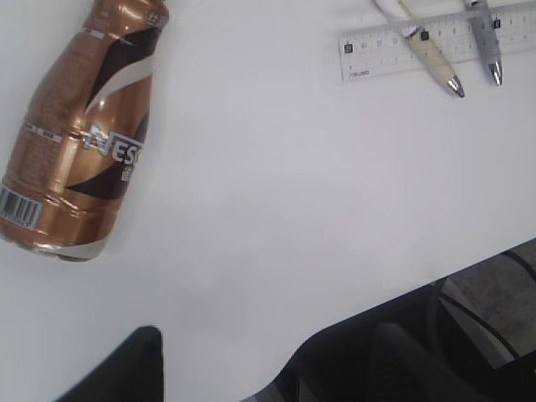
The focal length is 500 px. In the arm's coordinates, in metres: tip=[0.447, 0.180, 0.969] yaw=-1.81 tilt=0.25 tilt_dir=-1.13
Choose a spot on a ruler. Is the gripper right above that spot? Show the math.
Ruler: pixel (373, 51)
Where the gripper would land: (199, 213)
Offset right in the image ≈ 0.110 m
Offset up in the image ≈ 0.100 m
Image right, in the arm's axes = (cos(yaw), sin(yaw)) = (cos(-1.81), sin(-1.81)) = (-0.237, -0.972)
Image up, in the arm's axes = (-sin(yaw), cos(yaw)) = (0.972, -0.237)
Move = offset right × image right + offset up × image up = 0.110 × (-0.237, -0.972) + 0.100 × (0.972, -0.237) = (0.071, -0.131) m
Goal = tip + move = (0.447, 0.180) + (0.071, -0.131) = (0.518, 0.049) m
Length of the move = √(0.071² + (-0.131)²) = 0.149 m
Lined up (within 0.02 m)? 0.149 ≥ 0.02, so no
